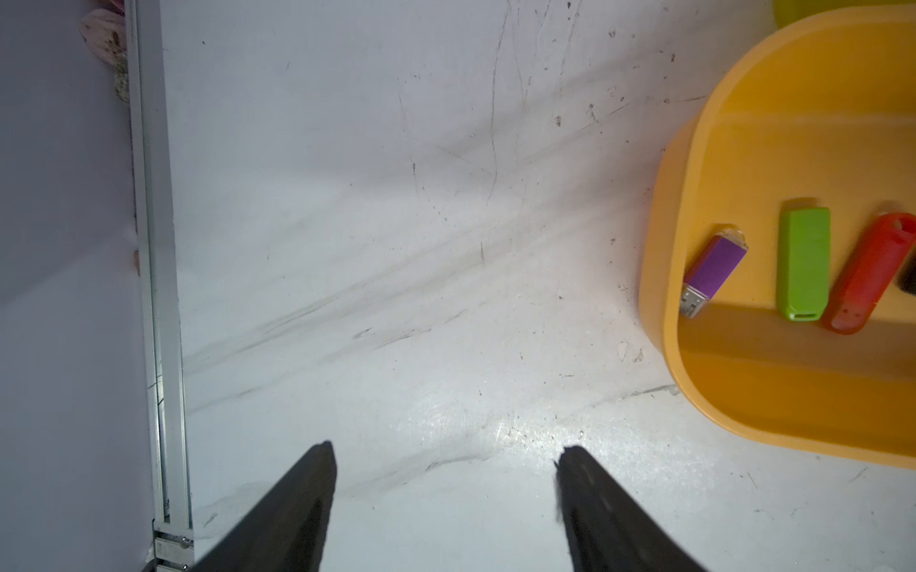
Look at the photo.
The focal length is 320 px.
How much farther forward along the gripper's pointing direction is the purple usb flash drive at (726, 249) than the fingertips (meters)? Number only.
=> 0.11
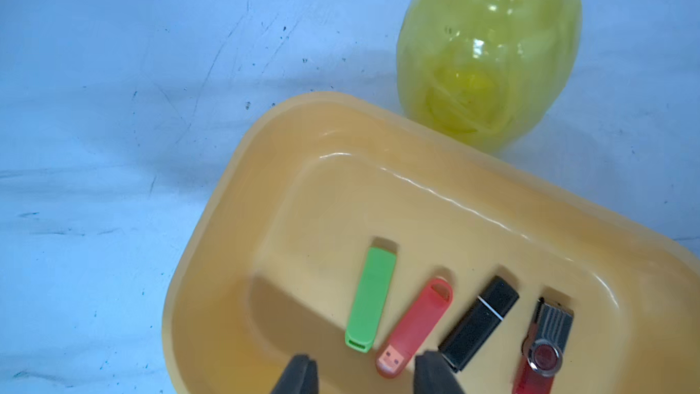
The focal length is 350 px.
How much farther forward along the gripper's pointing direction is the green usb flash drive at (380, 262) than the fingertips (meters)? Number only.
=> 0.11
